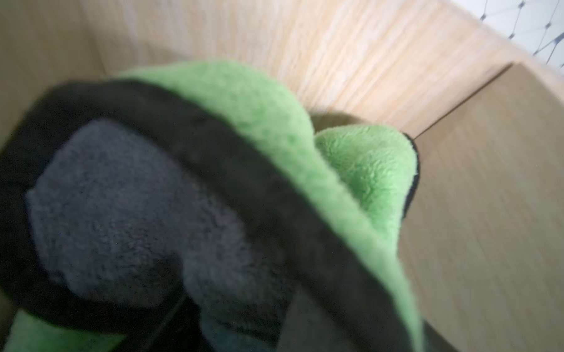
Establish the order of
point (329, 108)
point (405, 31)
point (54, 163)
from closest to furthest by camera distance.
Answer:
point (54, 163) < point (405, 31) < point (329, 108)

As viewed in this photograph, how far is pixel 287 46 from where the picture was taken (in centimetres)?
8.9

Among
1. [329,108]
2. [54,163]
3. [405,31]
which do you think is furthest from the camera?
[329,108]

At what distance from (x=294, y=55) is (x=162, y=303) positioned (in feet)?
0.35

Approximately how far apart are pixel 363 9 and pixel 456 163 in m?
0.09

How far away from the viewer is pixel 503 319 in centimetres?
8.6

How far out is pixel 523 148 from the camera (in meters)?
0.09

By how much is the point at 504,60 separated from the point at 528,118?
29 millimetres

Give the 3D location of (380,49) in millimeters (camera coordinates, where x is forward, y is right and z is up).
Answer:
(94, 45, 54)

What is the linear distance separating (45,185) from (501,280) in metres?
0.17

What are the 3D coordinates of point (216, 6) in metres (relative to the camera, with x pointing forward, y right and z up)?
(0.072, -0.023, 0.055)

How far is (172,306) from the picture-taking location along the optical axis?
2.93 inches

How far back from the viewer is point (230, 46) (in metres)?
0.09

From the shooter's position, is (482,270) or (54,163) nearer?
(54,163)

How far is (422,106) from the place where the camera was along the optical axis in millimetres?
120

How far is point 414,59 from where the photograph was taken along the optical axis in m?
0.10

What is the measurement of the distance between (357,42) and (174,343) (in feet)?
0.42

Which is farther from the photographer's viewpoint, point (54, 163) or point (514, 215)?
point (514, 215)

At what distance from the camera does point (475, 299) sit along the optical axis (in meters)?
0.10

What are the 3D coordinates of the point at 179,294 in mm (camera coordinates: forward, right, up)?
(79, -38, -41)

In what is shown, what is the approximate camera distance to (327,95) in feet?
0.37

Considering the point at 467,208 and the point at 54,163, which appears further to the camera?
the point at 467,208

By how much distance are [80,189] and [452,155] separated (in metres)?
0.17
